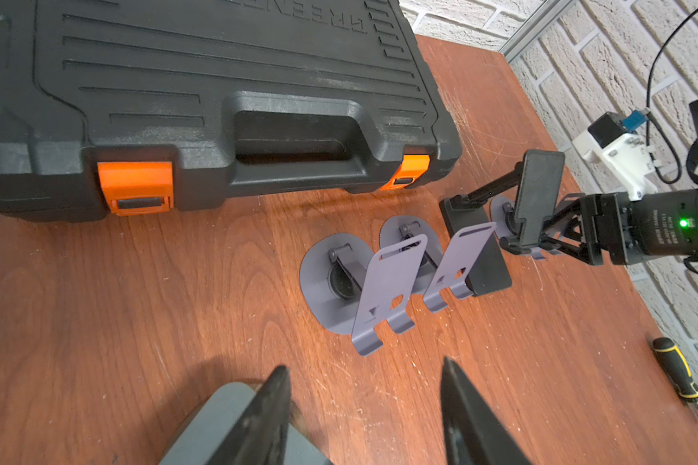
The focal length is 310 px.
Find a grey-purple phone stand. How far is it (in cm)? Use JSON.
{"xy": [349, 289], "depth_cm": 28.5}
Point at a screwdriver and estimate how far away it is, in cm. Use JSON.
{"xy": [668, 352], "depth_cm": 47.5}
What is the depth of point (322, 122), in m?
0.270
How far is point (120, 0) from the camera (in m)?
0.215
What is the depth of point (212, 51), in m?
0.233
